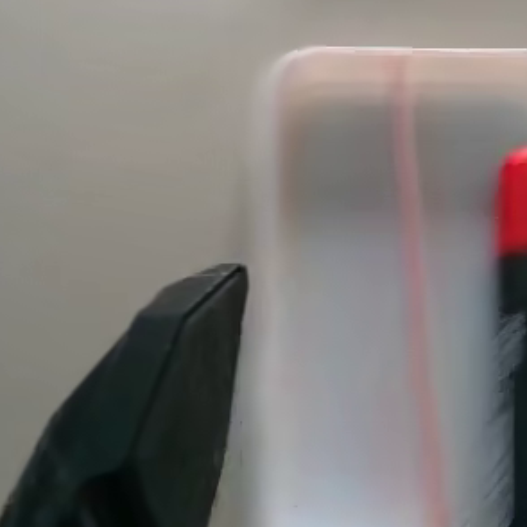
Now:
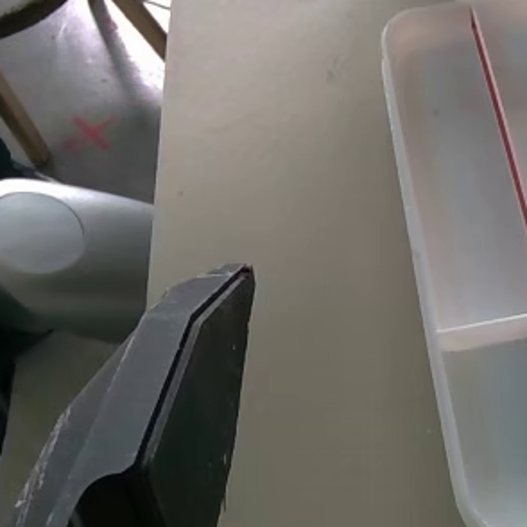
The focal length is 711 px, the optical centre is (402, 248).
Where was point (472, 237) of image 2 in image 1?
[344, 400]
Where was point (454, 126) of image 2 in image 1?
[347, 223]
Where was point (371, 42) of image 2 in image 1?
[257, 70]
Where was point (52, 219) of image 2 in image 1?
out of view
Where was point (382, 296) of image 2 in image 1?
hidden
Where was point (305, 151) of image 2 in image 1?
[133, 218]
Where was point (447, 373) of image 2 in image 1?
out of view
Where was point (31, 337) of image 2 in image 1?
out of view
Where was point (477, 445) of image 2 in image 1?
out of view
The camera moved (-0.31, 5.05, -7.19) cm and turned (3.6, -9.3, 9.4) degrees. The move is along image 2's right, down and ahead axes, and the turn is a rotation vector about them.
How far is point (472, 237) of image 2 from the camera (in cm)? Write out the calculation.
In image 1: (344, 400)
Lens distortion: small
Without the rotation = (344, 400) rotated by (-3.6, 9.3, -9.4) degrees = (489, 446)
Shift in y = 446 - 237 = 209 px
Pixels from centre = 446 - 248 = 198 px
Depth = (focal length × move down - pixels from centre × move ahead) / shift = (711 × 5.05 - 198 × (-7.19)) / 209 = (3590.55 - (-1423.62)) / 209 = 5014.17 / 209 = 24.0 cm
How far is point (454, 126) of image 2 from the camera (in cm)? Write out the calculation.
In image 1: (347, 223)
Lens distortion: small
Without the rotation = (347, 223) rotated by (-3.6, 9.3, -9.4) degrees = (463, 267)
Shift in y = 267 - 126 = 141 px
Pixels from centre = 267 - 248 = 19 px
Depth = (focal length × move down - pixels from centre × move ahead) / shift = (711 × 5.05 - 19 × (-7.19)) / 141 = (3590.55 - (-136.61)) / 141 = 3727.16 / 141 = 26.4 cm
